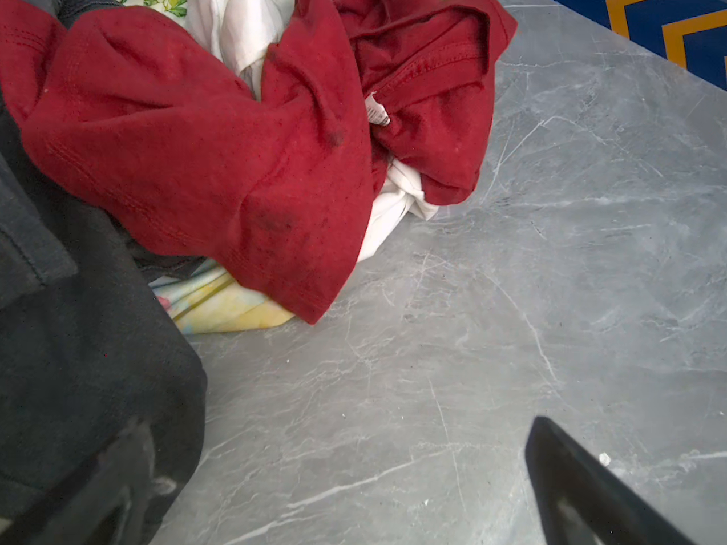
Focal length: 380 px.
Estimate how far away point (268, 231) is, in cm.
21.0
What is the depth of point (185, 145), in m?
0.193
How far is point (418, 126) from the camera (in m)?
0.253
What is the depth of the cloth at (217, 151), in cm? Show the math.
Physical span ~ 26.4 cm
Opposite edges: (43, 171), (491, 120)
Span in the image = sqrt((491 - 43)**2 + (171 - 120)**2) = 451 px
Distance = focal length * physical span / span in the image = 380 * 26.4 / 451 = 22.2 cm
